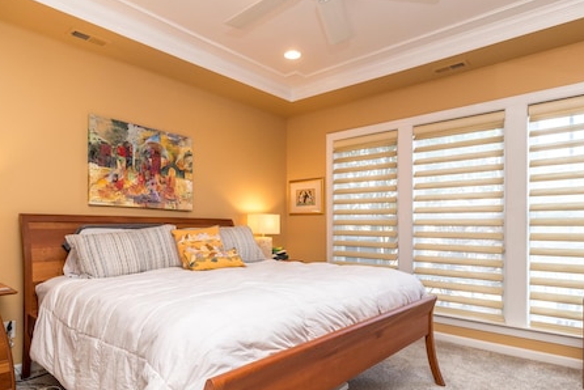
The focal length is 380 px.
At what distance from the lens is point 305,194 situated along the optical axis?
4857 mm

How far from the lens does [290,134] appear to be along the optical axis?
5106 mm

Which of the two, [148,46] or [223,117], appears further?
[223,117]

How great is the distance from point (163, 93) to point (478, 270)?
338 cm

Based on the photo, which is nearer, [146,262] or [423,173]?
[146,262]

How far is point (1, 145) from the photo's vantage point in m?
2.63

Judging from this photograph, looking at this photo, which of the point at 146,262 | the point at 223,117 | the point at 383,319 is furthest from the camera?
the point at 223,117

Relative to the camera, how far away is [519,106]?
3.41m

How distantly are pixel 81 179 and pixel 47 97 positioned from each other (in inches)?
26.0

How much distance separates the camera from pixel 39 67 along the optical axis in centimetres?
286

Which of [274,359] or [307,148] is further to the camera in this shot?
[307,148]

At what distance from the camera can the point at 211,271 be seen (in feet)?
8.77

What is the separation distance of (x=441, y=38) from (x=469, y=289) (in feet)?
7.31

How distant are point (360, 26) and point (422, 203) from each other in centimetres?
178

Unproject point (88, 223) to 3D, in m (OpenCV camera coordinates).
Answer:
(-1.64, 0.23, 2.98)

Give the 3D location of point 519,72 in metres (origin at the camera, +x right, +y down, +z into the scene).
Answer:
(1.94, -1.04, 3.45)

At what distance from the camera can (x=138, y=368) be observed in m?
1.42

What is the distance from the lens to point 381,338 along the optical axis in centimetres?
213

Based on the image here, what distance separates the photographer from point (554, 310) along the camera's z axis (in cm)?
314

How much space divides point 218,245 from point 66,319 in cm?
131

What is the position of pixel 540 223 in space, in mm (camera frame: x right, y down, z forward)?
(2039, 242, 3248)

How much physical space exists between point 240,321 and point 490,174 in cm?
297

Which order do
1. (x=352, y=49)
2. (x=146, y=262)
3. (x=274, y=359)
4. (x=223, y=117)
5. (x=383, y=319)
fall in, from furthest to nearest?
(x=223, y=117) > (x=352, y=49) > (x=146, y=262) > (x=383, y=319) > (x=274, y=359)
